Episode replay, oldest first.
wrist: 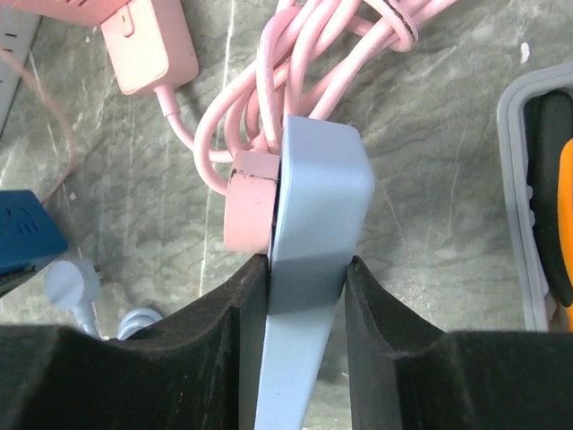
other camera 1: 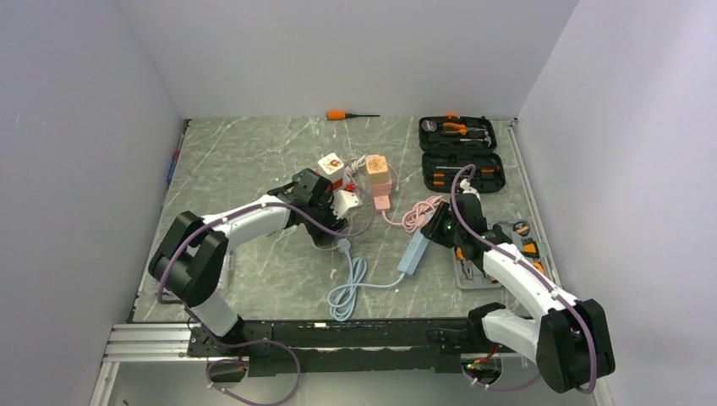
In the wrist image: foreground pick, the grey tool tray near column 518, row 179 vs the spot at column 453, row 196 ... The grey tool tray near column 518, row 179.
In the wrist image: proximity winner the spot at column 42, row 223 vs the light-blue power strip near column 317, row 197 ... The light-blue power strip near column 317, row 197.
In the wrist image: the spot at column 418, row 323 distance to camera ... 8.3 cm.
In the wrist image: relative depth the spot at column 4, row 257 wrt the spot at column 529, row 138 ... 14.4 cm.
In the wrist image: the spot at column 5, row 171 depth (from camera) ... 37.6 cm.
